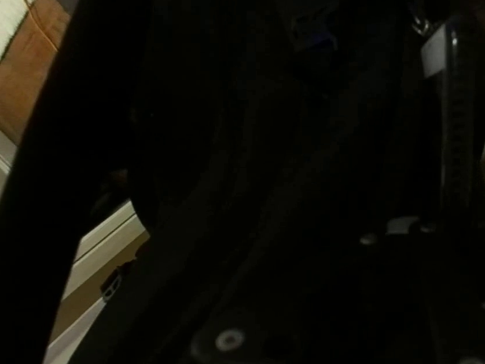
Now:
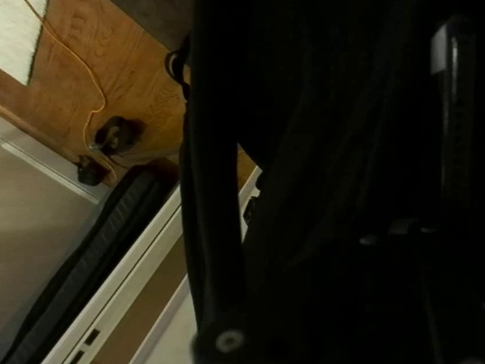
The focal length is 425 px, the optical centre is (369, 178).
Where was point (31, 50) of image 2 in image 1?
[11, 32]
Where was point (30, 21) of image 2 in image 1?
[17, 5]
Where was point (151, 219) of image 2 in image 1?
[88, 232]
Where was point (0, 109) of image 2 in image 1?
out of view
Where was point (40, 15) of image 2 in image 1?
[29, 1]
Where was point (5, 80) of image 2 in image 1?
out of view
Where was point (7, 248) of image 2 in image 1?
out of view
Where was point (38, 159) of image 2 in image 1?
out of view
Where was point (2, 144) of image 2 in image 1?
out of view
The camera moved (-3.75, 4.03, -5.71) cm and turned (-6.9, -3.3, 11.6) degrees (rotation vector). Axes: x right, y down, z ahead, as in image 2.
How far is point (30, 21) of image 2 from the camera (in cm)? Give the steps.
In image 1: (17, 5)
Lens distortion: small
With the camera's turn undone = (17, 5) rotated by (6.9, 3.3, -11.6) degrees = (9, 26)
Disparity in x = 9 - 30 = -21 px
Pixels from centre = 9 - 369 = -360 px
Depth = (focal length * move right - pixels from centre * move ahead) / disparity = (425 * (-3.75) - (-360) * (-5.71)) / (-21) = (-1593.75 - 2055.6) / (-21) = -3649.35 / (-21) = 173.8 cm
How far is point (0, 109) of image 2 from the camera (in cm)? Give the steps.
In image 1: out of view, so can't triangulate
Depth by eye ≈ 232.6 cm
